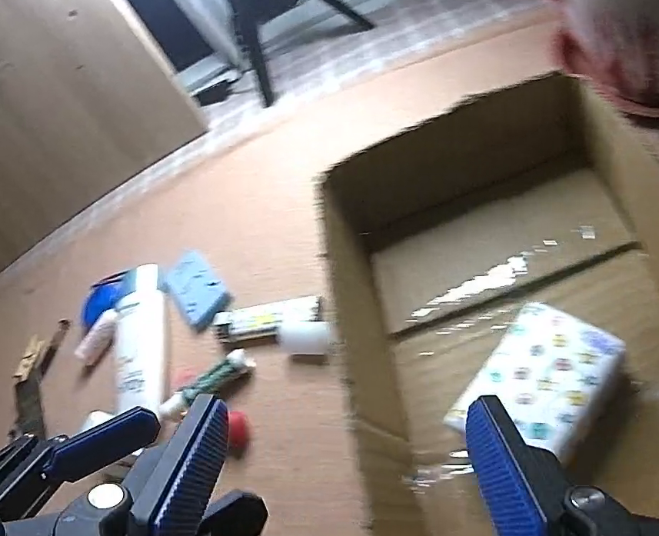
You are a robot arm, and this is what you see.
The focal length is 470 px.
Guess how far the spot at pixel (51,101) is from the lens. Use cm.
That's 46.4cm.

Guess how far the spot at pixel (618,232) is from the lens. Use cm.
Roughly 22.5cm from the viewpoint.

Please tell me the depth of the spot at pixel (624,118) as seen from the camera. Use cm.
The spot at pixel (624,118) sits about 19.5cm away.

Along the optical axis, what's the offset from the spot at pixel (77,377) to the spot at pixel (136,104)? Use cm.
The gap is 8.2cm.

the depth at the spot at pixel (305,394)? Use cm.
Estimated at 27.7cm.

